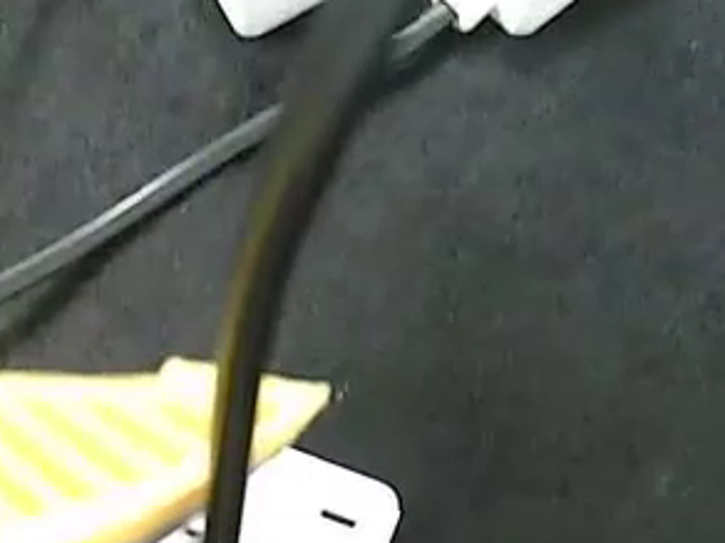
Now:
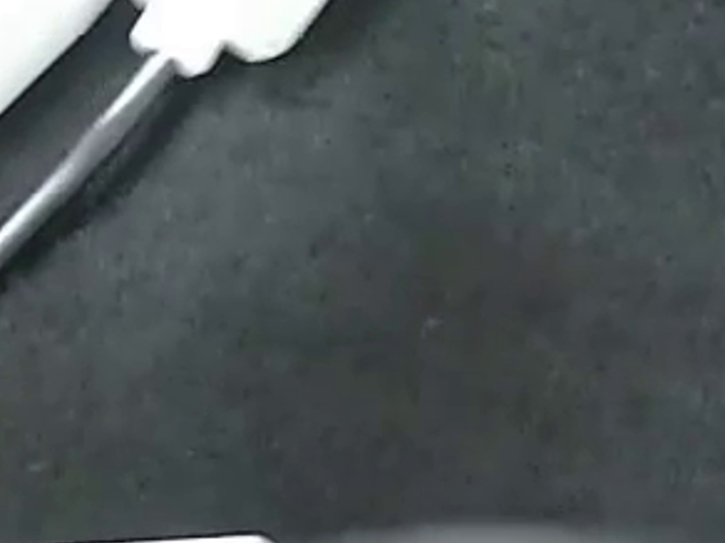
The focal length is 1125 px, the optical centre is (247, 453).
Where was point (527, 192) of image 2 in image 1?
[683, 189]
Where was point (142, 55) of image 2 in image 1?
[432, 2]
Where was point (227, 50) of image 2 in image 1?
[491, 17]
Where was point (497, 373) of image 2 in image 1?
[625, 313]
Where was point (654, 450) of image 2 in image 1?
[721, 397]
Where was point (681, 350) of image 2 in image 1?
out of view
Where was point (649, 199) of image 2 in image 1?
out of view
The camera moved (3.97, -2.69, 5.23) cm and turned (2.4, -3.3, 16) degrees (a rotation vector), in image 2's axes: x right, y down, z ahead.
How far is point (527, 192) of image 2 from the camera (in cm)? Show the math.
Same point in image 1: (683, 189)
Lens distortion: small
Without the rotation = (683, 189) rotated by (-2.4, 3.3, -16) degrees = (668, 113)
Shift in x = 668 - 527 = 141 px
Pixels from centre = 668 - 247 = 421 px
Depth = (focal length · move right - pixels from centre · move ahead) / shift = (1125 · 3.97 - 421 · 5.23) / 141 = (4466.25 - 2201.83) / 141 = 2264.42 / 141 = 16.1 cm
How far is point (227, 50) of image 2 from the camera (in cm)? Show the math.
Same point in image 1: (491, 17)
Lens distortion: small
Without the rotation = (491, 17) rotated by (-2.4, 3.3, -16) degrees = (431, 7)
Shift in x = 431 - 227 = 204 px
Pixels from centre = 431 - 247 = 184 px
Depth = (focal length · move right - pixels from centre · move ahead) / shift = (1125 · 3.97 - 184 · 5.23) / 204 = (4466.25 - 962.32) / 204 = 3503.93 / 204 = 17.2 cm
